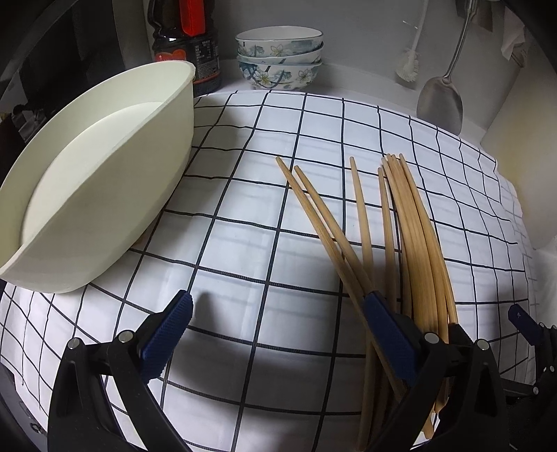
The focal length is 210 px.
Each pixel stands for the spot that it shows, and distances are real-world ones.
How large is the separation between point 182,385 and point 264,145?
8.23 inches

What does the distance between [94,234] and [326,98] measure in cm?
27.1

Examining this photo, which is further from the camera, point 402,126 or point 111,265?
point 402,126

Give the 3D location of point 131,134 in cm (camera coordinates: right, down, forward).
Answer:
(-7.3, -4.9, 7.9)

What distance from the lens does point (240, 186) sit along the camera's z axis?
0.169 m

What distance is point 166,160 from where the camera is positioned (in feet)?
0.403

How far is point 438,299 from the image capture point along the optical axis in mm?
118

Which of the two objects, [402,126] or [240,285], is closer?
[240,285]

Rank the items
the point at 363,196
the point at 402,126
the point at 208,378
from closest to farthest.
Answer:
the point at 208,378, the point at 363,196, the point at 402,126

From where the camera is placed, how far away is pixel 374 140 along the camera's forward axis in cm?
21.2

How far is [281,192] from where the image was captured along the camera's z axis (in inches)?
6.62

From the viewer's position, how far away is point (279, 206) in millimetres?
161

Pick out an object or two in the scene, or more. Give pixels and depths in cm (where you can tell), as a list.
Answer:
- chopsticks (414, 243): 14.1 cm
- hanging spatula (440, 104): 20.4 cm
- cloth stand stacked bowls (279, 57): 19.1 cm
- cream tub (97, 195): 7.6 cm
- dark bottle (188, 45)

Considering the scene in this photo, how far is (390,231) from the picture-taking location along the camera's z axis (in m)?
0.153

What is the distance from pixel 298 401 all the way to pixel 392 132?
281mm

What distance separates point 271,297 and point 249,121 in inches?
7.41

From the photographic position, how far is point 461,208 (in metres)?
0.176

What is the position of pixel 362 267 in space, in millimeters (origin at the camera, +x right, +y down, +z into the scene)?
(58, 24, 138)
